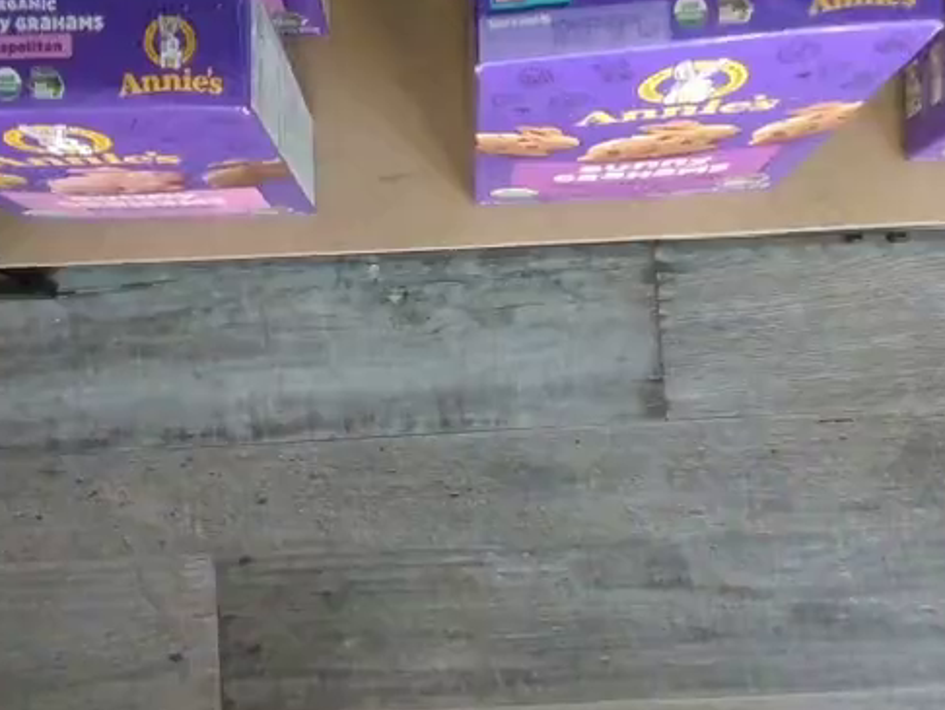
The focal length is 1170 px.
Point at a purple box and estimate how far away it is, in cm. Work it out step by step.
Position in the image: (665, 53)
Edges: (476, 60), (920, 46)
Span in the image = √((920 − 476)² + (60 − 46)²) = 444 px
Physical span ≈ 13.6 cm
Distance = focal length × physical span ÷ span in the image = 1170 × 13.6 ÷ 444 = 35.8 cm
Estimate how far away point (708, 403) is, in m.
0.608
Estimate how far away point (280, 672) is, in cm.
61.3
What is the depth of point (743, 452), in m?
0.606
